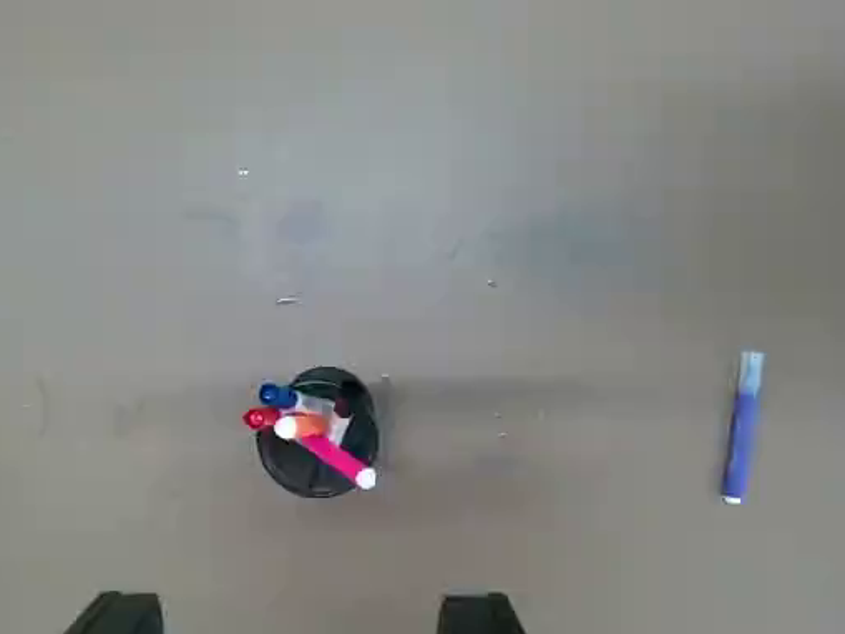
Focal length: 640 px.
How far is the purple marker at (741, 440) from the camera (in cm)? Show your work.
True span ≈ 13.3 cm
Edges: (732, 504), (754, 353)
Span in the image = √((754 − 732)² + (504 − 353)²) = 153 px
Depth = focal length × true span ÷ span in the image = 640 × 13.3 ÷ 153 = 55.6 cm
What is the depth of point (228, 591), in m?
0.599
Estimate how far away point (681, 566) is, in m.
0.579
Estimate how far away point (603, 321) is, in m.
0.540
